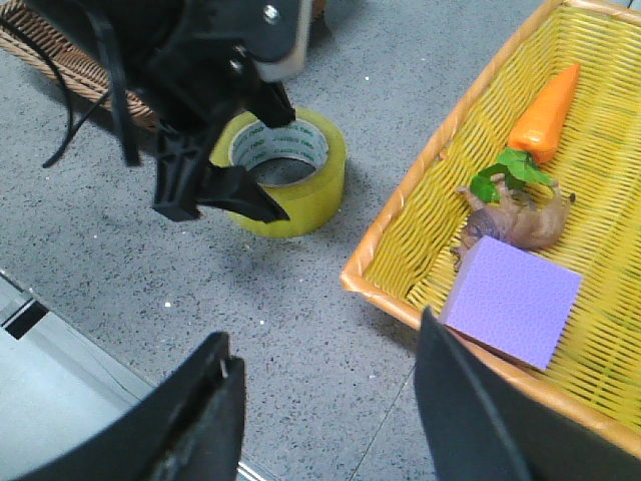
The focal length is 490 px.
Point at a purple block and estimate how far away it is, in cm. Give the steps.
Pixel: (511, 300)
Edges: (491, 346), (529, 254)
Span in pixels = √((529 − 491)² + (346 − 254)²) = 100 px
Actual span ≈ 5.9 cm
Distance = focal length × actual span / span in pixels = 490 × 5.9 / 100 = 28.9 cm
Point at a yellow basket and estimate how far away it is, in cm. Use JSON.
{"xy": [399, 268], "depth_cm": 35.1}
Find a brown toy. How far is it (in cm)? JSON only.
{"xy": [524, 225], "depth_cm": 36.8}
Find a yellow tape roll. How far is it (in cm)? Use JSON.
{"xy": [312, 140], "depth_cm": 43.0}
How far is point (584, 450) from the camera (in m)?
0.065
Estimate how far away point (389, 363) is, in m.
0.344
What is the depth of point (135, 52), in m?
0.235
